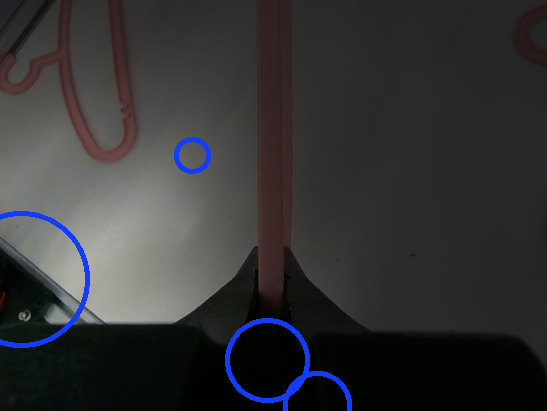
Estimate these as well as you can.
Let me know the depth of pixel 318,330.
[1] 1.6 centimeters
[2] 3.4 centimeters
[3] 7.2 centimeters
[3] 7.2 centimeters
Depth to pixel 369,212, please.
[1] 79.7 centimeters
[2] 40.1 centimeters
[2] 40.1 centimeters
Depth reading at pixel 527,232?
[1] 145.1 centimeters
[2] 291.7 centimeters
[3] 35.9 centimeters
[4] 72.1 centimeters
[3] 35.9 centimeters
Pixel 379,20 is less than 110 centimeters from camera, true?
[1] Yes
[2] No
[1] Yes
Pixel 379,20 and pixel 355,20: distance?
3.1 centimeters
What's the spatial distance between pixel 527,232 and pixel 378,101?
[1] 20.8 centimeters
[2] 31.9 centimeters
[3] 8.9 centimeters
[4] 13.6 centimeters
[1] 20.8 centimeters
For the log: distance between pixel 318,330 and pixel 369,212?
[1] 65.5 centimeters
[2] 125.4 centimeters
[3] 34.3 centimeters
[3] 34.3 centimeters
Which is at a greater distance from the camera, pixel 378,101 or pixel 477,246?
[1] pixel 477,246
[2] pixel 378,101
[2] pixel 378,101
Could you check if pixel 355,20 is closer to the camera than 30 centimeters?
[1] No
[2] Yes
[1] No
